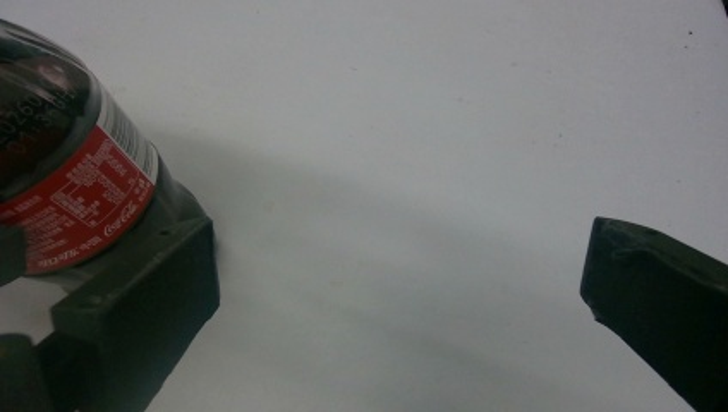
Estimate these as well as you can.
depth from camera for the spot at <299, 225>
19.6 centimetres
I need to know: is the spot at <651, 35> over 15 centimetres from the camera? True or false?
True
What's the depth of the spot at <646, 112> in this frame?
22.4 centimetres
Estimate how far from the lens the spot at <31, 213> is.
10.0 centimetres
